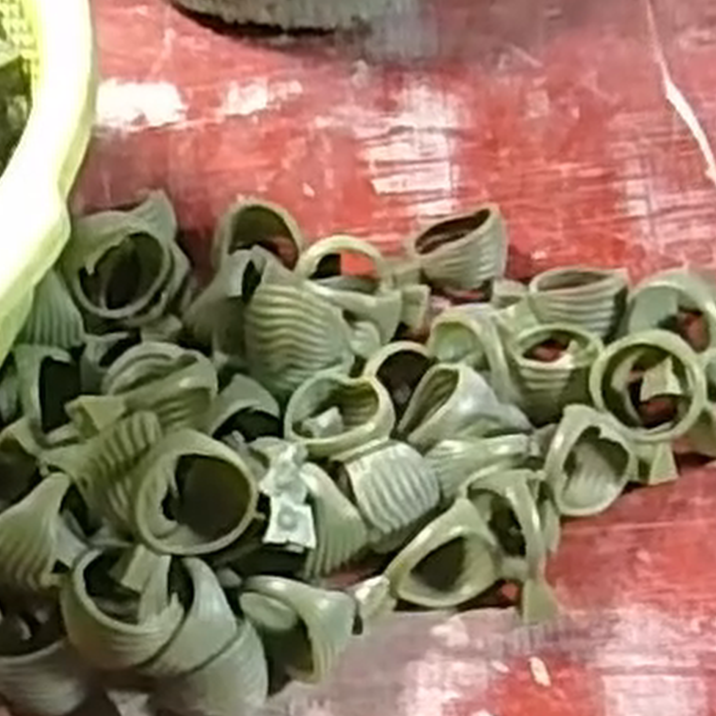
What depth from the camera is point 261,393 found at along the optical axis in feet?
0.90

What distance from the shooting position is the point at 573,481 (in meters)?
0.28

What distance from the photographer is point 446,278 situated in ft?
1.03

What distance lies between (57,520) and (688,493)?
5.52 inches

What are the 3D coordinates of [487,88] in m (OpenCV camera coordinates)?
(0.036, -0.074, 0.367)

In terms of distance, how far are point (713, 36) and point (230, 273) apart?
177mm

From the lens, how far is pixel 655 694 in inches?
9.95

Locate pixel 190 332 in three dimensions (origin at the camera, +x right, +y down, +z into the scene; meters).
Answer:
(-0.039, -0.005, 0.291)

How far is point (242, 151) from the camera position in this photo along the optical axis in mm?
348

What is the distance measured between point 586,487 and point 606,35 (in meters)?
0.16

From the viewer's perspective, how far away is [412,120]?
0.36m

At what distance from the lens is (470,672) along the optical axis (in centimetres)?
25.4

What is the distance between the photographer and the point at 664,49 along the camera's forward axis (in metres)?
0.38

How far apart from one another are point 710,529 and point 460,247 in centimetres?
9.0

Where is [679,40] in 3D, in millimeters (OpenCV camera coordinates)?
(92, -90, 382)

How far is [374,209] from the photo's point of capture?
33.6 cm
